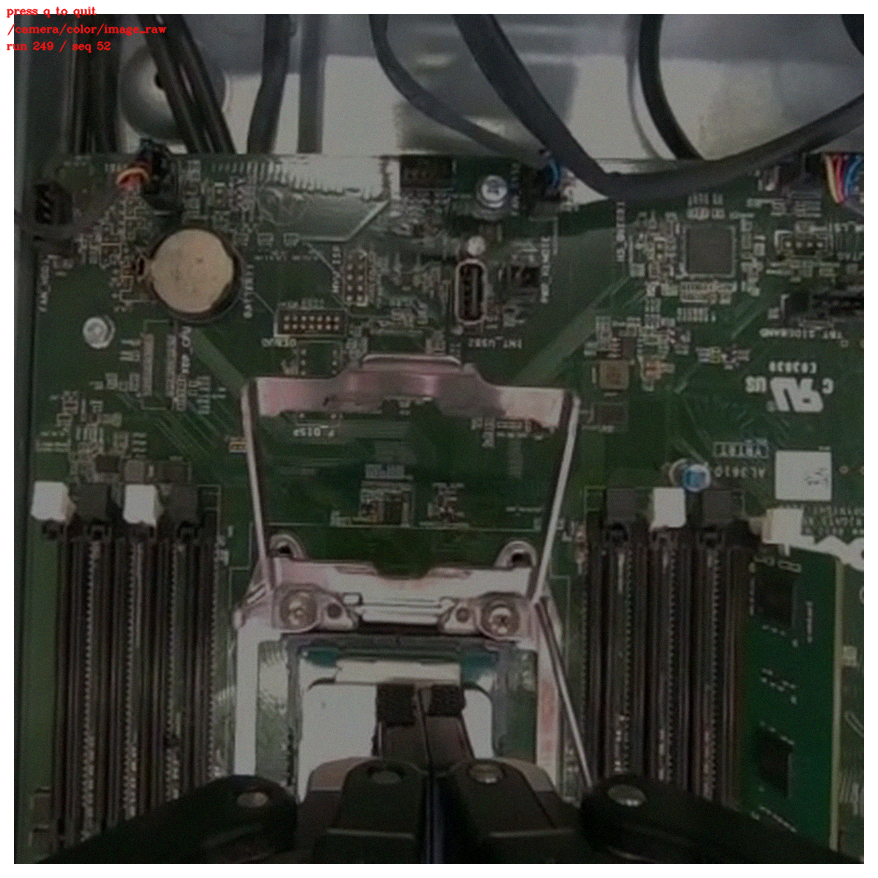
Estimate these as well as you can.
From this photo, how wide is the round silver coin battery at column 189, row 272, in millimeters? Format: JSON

{"value_mm": 21}

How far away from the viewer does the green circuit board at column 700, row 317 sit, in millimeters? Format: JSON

{"value_mm": 191}

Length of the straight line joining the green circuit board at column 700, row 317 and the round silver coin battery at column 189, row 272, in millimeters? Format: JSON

{"value_mm": 121}

